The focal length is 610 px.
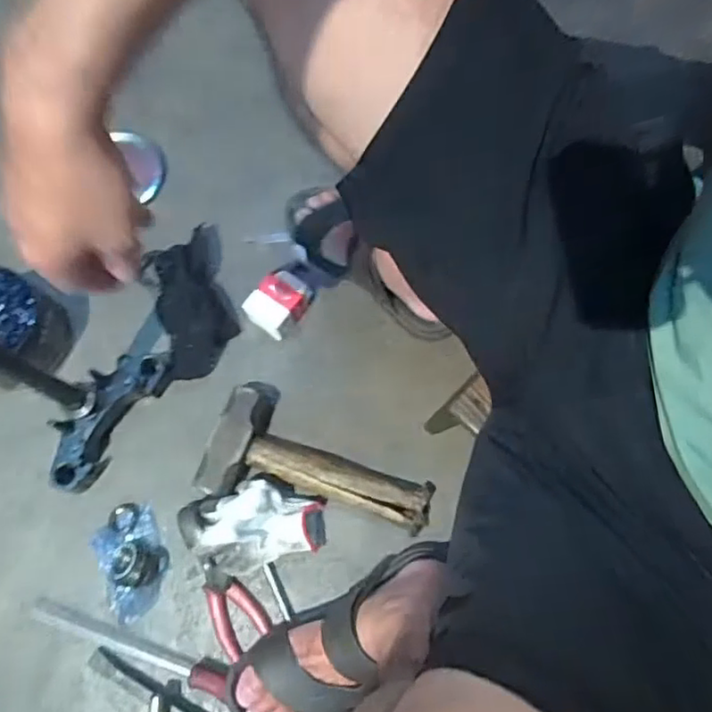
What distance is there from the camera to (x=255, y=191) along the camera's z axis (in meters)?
0.88

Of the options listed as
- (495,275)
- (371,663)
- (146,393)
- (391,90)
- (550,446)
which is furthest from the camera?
(146,393)

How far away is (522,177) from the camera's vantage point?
0.45 m

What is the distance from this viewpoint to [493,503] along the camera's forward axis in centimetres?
43.9

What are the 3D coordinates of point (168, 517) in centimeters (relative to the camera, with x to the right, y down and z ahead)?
(-21.9, 18.9, 71.1)

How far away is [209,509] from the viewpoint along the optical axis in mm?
668

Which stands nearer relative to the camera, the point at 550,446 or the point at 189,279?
the point at 550,446

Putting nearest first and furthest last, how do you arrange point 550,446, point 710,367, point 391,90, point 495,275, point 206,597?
point 710,367, point 391,90, point 550,446, point 495,275, point 206,597

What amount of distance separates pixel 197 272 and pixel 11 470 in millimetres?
326

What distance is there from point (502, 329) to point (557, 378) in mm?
67

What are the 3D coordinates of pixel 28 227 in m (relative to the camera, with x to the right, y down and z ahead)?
(-0.167, -0.066, 0.311)

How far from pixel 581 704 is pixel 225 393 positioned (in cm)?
53.3

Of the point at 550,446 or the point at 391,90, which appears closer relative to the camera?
the point at 391,90

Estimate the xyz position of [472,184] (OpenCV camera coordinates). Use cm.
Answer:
(8.7, -12.9, 45.7)

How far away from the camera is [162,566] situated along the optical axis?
2.250 ft

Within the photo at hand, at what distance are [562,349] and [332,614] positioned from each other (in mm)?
374

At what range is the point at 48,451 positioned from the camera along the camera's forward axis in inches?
29.01

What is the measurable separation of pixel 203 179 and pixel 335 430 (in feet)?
1.31

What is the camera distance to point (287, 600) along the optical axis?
2.180 ft

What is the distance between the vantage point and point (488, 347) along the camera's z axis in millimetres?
493

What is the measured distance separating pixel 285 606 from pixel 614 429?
16.70 inches

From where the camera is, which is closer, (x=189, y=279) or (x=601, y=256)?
(x=601, y=256)

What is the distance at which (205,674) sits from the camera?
643 mm
